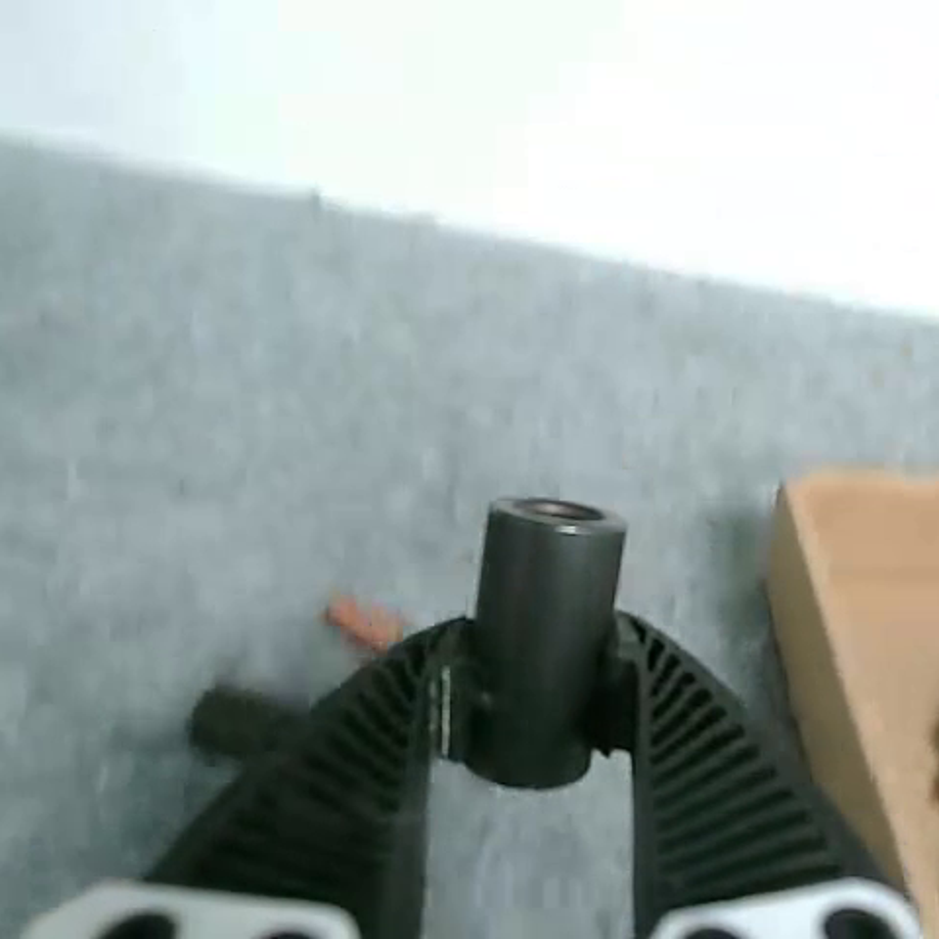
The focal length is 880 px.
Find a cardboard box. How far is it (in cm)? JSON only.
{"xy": [900, 578], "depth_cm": 28.7}
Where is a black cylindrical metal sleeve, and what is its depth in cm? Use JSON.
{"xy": [540, 634], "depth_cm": 11.8}
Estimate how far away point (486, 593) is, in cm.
12.3
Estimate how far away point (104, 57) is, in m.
0.451
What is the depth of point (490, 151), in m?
0.437
